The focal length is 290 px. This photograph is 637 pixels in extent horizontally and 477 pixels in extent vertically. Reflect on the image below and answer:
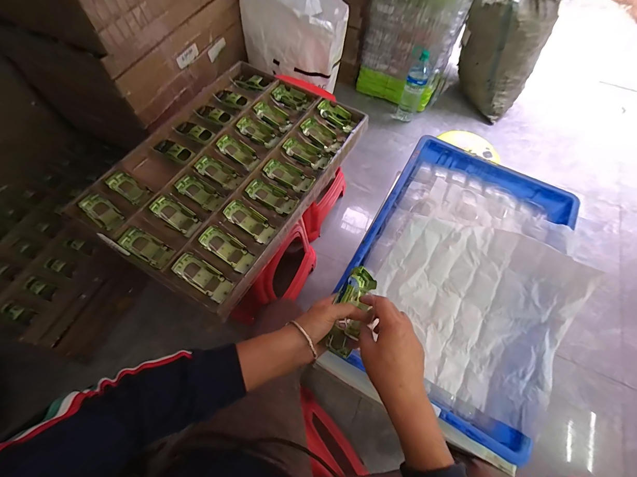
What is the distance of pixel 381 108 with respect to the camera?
62.22 inches

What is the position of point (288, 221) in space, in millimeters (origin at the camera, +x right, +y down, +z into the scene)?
(-68, -38, 655)

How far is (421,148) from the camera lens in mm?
696

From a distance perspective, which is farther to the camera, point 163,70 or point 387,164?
point 387,164

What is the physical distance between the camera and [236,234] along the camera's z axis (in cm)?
68.5

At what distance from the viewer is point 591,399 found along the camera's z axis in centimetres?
97.3

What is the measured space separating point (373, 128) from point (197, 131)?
981 mm

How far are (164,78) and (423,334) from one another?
38.89 inches

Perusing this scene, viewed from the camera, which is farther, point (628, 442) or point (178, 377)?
point (628, 442)

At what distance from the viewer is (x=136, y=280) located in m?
1.027

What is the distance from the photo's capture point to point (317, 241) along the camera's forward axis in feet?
4.029

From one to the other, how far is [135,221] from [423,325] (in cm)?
65.1

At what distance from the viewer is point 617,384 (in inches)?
39.00

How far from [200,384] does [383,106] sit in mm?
1609

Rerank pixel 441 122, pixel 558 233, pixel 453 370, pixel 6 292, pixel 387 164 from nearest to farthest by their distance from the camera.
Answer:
pixel 453 370, pixel 558 233, pixel 6 292, pixel 387 164, pixel 441 122

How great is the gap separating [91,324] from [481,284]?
1.126 m

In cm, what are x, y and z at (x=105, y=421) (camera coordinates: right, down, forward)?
(-21.3, 18.3, 29.2)

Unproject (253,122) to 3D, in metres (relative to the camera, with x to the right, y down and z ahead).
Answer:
(-0.181, -0.323, 0.814)

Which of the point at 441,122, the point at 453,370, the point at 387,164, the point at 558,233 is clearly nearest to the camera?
the point at 453,370

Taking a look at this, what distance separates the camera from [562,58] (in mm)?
1778

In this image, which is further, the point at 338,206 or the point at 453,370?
the point at 338,206

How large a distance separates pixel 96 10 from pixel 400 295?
879mm

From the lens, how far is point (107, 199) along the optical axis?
701 millimetres
